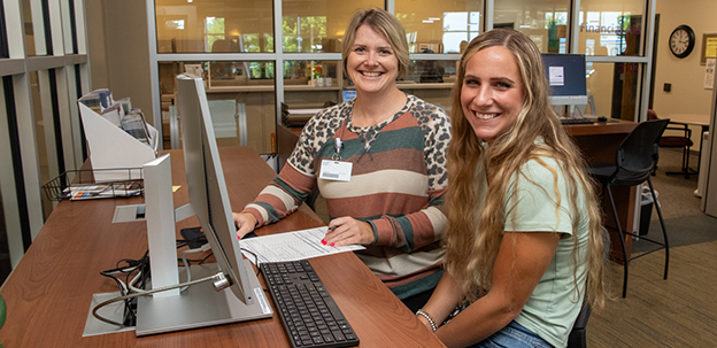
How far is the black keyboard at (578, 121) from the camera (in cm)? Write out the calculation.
Opposite edges: (560, 121), (596, 120)
Physical size ≈ 22.3 cm
Apparent size = sqrt((596 - 560)^2 + (121 - 120)^2) = 36 px
Focal length ≈ 530 px
Distance from the camera = focal length * physical size / apparent size = 530 * 22.3 / 36 = 328.3 cm
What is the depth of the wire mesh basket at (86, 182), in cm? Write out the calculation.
Opposite edges: (41, 186), (142, 183)
Physical size ≈ 35.3 cm
Apparent size = sqrt((142 - 41)^2 + (186 - 183)^2) = 101 px
Distance from the camera = focal length * physical size / apparent size = 530 * 35.3 / 101 = 185.2 cm
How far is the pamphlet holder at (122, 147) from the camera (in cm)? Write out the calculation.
Opposite edges: (96, 112), (96, 182)
Physical size ≈ 25.0 cm
Apparent size = 182 - 112 = 70 px
Distance from the camera = focal length * physical size / apparent size = 530 * 25.0 / 70 = 189.3 cm
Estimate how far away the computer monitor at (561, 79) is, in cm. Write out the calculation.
Opposite edges: (564, 54), (564, 105)
Physical size ≈ 33.4 cm
Apparent size = 105 - 54 = 51 px
Distance from the camera = focal length * physical size / apparent size = 530 * 33.4 / 51 = 347.1 cm
